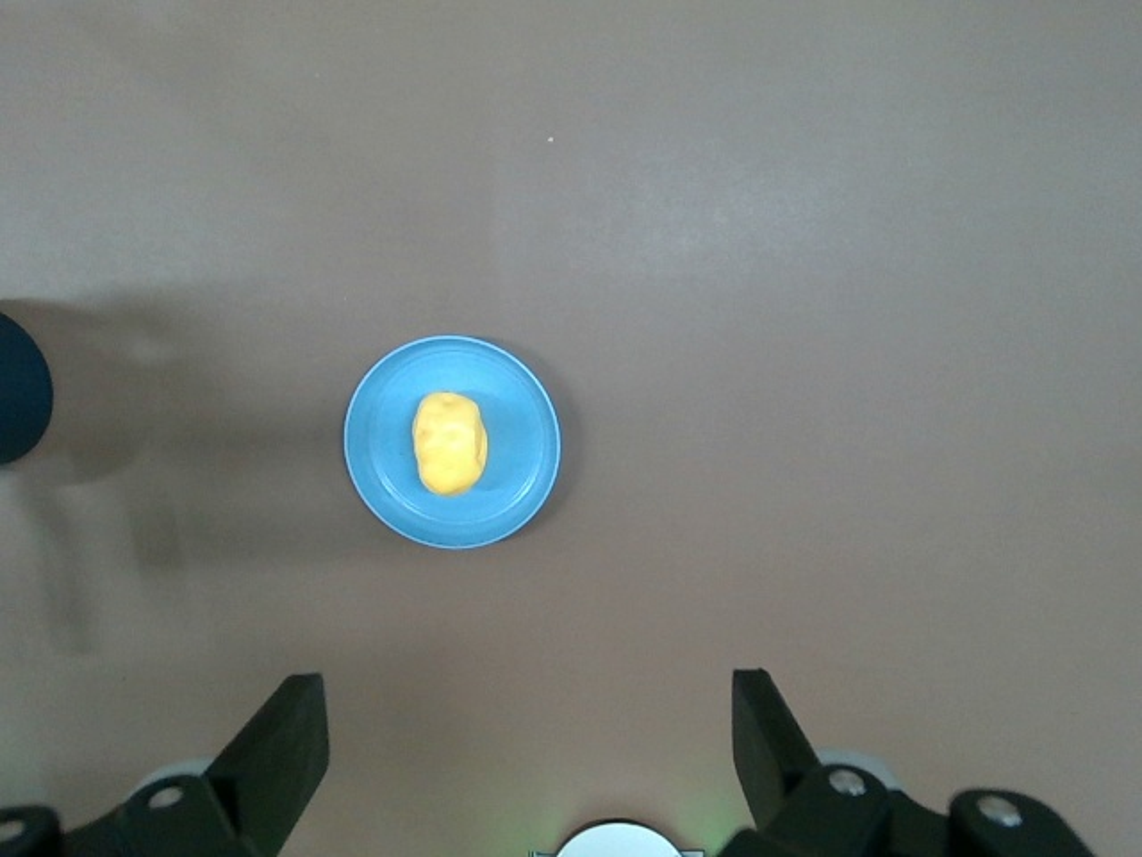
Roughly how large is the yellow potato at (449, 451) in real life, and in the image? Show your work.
True span ≈ 8.9 cm
Edge pixels: (449, 393), (449, 495)
Apparent span = 495 − 393 = 102 px
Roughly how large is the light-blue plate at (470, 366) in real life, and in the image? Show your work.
True span ≈ 19.6 cm
Edge pixels: (345, 442), (559, 442)
Apparent span = 559 − 345 = 214 px
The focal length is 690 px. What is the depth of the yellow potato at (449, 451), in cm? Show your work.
Distance = focal length × true span / apparent span = 690 × 8.9 / 102 = 60.2 cm
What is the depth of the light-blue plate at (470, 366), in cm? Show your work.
Distance = focal length × true span / apparent span = 690 × 19.6 / 214 = 63.2 cm
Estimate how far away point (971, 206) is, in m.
0.601
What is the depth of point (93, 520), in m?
0.673
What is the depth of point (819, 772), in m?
0.107
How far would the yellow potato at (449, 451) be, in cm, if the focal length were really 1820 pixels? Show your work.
Distance = focal length × true span / apparent span = 1820 × 8.9 / 102 = 158.8 cm
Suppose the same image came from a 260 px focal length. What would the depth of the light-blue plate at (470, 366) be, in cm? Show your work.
Distance = focal length × true span / apparent span = 260 × 19.6 / 214 = 23.8 cm
